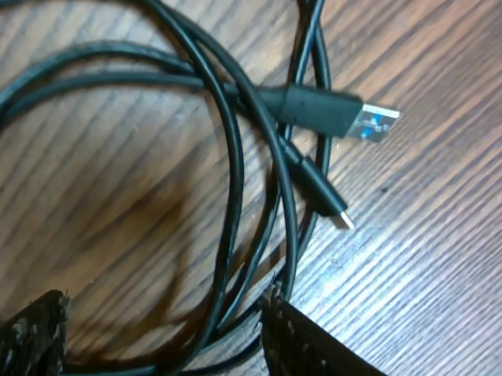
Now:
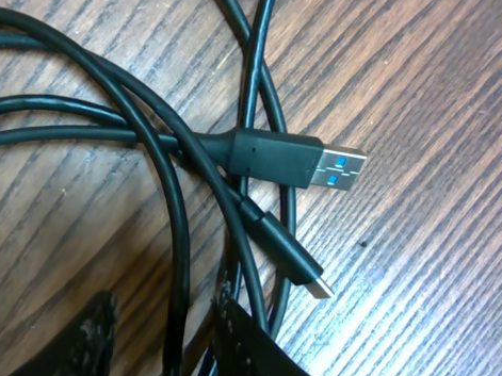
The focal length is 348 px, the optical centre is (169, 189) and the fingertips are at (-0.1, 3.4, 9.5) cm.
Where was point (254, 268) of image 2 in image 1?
[290, 201]
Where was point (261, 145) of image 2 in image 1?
[309, 99]
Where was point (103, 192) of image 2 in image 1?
[168, 130]
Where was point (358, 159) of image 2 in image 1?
[391, 117]
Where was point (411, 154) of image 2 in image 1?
[440, 114]
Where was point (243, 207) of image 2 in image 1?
[287, 151]
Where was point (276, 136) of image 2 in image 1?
[322, 92]
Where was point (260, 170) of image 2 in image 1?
[305, 121]
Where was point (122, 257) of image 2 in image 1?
[180, 185]
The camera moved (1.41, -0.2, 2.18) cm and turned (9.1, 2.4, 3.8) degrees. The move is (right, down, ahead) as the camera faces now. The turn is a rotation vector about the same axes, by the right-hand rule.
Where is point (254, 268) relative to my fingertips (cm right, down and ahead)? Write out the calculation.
In image 1: (290, 201)
Lens distortion: small
Without the rotation = (290, 201) rotated by (-9.1, -2.4, -3.8) degrees = (278, 249)
Shift in x = 278 − 254 = 24 px
Pixels from centre = 278 − 169 = 109 px
Depth = (focal length × move right − pixels from centre × move ahead) / shift = (348 × 1.41 − 109 × 2.18) / 24 = (490.68 − 237.62) / 24 = 253.06 / 24 = 10.5 cm
Right of the camera = (x − centre x) × depth / focal length = (254 − 169) × 10.5 / 348 = 2.6 cm
Down from the camera = (y − centre y) × depth / focal length = (268 − 189) × 10.5 / 348 = 2.4 cm
From the fingertips = (right, down, depth) − fingertips = (2.6, 2.4, 10.5) − (-0.1, 3.4, 9.5) = (2.7, -1.0, 1.0) cm
Would closing now pinch that exact spot? maybe
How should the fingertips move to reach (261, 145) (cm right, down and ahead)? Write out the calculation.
In image 1: (309, 99)
Lens distortion: small
Without the rotation = (309, 99) rotated by (-9.1, -2.4, -3.8) degrees = (284, 149)
Shift in x = 284 − 261 = 23 px
Pixels from centre = 284 − 169 = 115 px
Depth = (focal length × move right − pixels from centre × move ahead) / shift = (348 × 1.41 − 115 × 2.18) / 23 = (490.68 − 250.7) / 23 = 239.98 / 23 = 10.4 cm
Right of the camera = (x − centre x) × depth / focal length = (261 − 169) × 10.4 / 348 = 2.7 cm
Down from the camera = (y − centre y) × depth / focal length = (145 − 189) × 10.4 / 348 = -1.3 cm
From the fingertips = (right, down, depth) − fingertips = (2.7, -1.3, 10.4) − (-0.1, 3.4, 9.5) = (2.8, -4.7, 0.9) cm
Would closing now pinch that exact spot? no
